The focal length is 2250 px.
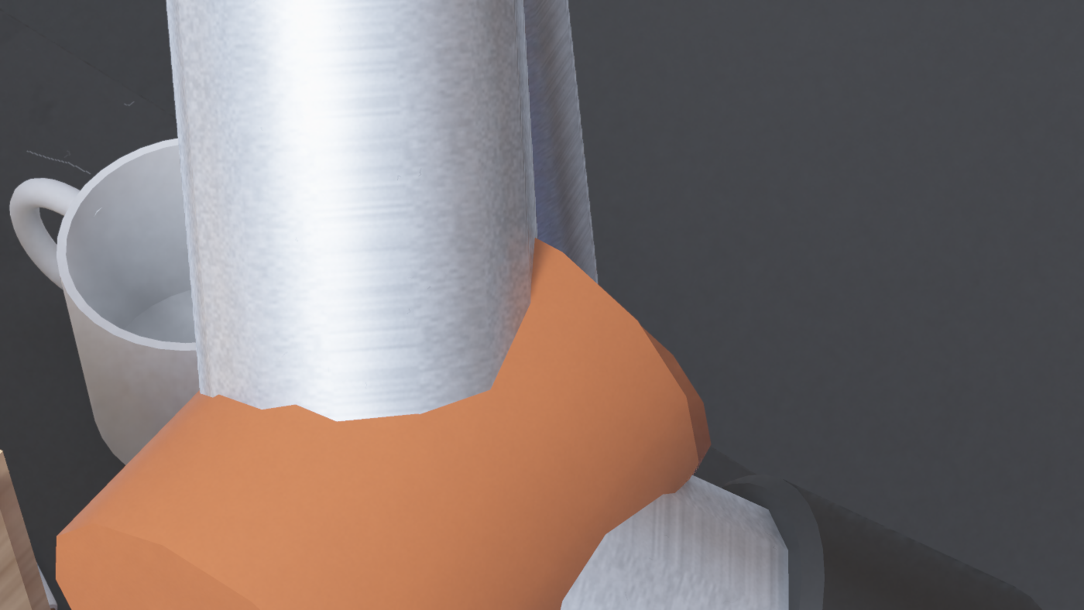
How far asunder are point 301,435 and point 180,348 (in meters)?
0.330

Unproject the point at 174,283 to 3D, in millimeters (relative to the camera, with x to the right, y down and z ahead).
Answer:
(-131, -8, 803)

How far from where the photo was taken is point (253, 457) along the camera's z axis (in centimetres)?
37.3

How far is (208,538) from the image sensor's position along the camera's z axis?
0.363m

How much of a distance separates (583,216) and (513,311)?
0.172m

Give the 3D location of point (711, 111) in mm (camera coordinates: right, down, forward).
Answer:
(133, -151, 1756)

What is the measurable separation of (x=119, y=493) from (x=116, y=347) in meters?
0.333

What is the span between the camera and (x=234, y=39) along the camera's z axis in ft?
1.217

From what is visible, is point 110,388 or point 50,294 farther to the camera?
point 50,294

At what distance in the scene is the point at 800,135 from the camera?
174.2 centimetres

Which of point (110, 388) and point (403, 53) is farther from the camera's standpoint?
point (110, 388)

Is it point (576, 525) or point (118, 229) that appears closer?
point (576, 525)

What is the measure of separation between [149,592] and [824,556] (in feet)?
0.410

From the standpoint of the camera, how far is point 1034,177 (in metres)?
1.719

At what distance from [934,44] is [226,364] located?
1.482 meters

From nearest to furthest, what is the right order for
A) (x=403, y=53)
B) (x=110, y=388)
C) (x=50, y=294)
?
(x=403, y=53) < (x=110, y=388) < (x=50, y=294)

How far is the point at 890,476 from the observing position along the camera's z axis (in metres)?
1.547

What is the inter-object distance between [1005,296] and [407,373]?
132.0 centimetres

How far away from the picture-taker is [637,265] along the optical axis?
1659 millimetres

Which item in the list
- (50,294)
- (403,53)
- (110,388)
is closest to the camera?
(403,53)

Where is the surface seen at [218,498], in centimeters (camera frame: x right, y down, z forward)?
(-5.3, 3.2, 36.8)

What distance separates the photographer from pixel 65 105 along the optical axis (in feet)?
2.854

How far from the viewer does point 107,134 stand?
0.861m
